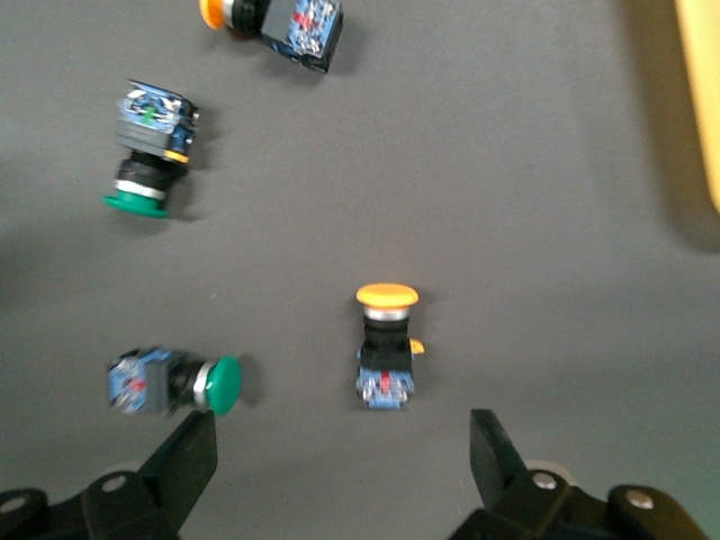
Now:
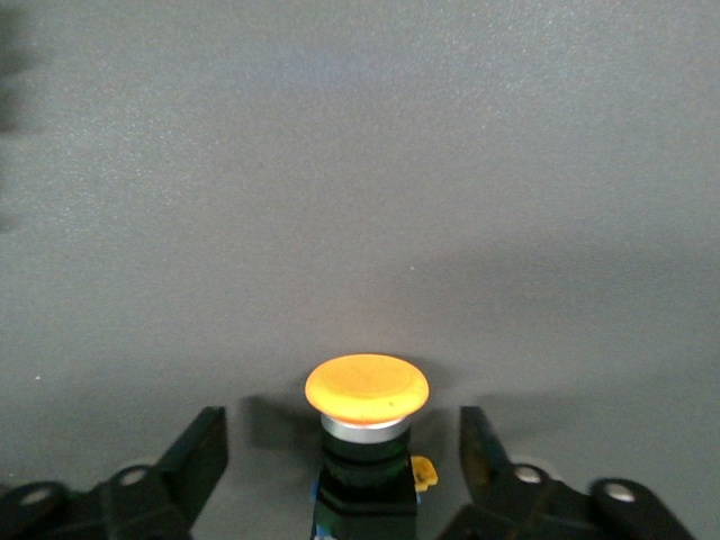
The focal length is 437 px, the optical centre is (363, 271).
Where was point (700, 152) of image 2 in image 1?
[563, 179]
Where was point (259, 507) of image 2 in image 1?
[326, 369]
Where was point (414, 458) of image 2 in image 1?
[411, 342]
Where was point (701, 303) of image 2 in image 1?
[567, 260]
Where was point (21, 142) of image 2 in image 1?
[214, 172]
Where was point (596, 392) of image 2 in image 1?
[511, 308]
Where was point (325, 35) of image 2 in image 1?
[368, 120]
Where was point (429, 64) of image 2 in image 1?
[420, 134]
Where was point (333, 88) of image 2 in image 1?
[371, 146]
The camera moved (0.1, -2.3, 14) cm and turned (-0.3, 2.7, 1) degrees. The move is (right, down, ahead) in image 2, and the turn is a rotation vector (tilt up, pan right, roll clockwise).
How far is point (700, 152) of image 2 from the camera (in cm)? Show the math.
In image 1: (563, 179)
Lens distortion: small
With the camera's turn undone = (563, 179) rotated by (0.3, -2.7, -1) degrees = (537, 175)
Parallax in x = 537 - 700 = -163 px
Pixels from centre = 537 - 363 = 174 px
Depth = (focal length · move right - pixels from centre · move ahead) / parallax = (437 · 0.1 - 174 · 14) / (-163) = (43.7 - 2436) / (-163) = -2392.3 / (-163) = 14.7 cm
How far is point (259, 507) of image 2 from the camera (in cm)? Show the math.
In image 1: (326, 369)
Lens distortion: small
With the camera's turn undone = (326, 369) rotated by (0.3, -2.7, -1) degrees = (307, 368)
Parallax in y = 368 - 507 = -139 px
Pixels from centre = 368 - 271 = 97 px
Depth = (focal length · move down - pixels from centre · move ahead) / parallax = (437 · (-2.3) - 97 · 14) / (-139) = (-1005.1 - 1358) / (-139) = -2363.1 / (-139) = 17.0 cm
